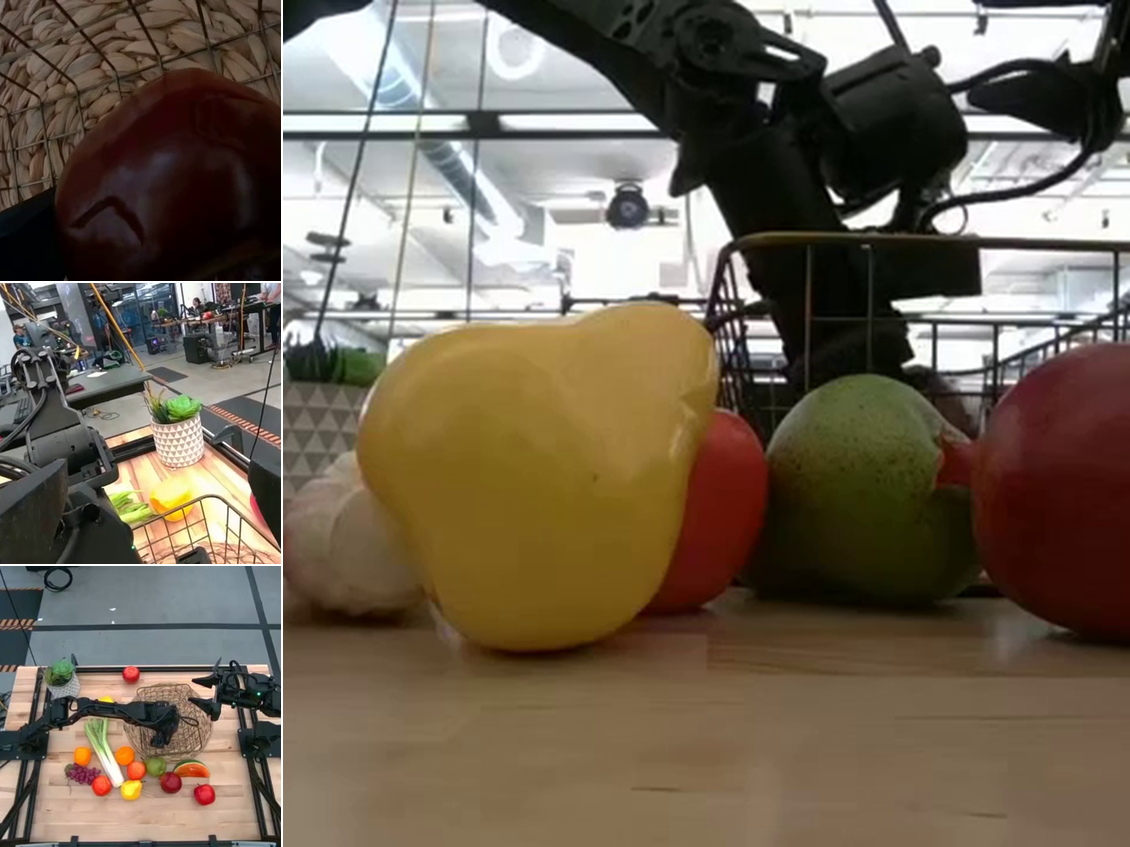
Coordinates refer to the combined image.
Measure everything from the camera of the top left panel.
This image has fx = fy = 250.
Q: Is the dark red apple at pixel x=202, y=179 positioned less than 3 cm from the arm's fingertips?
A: no
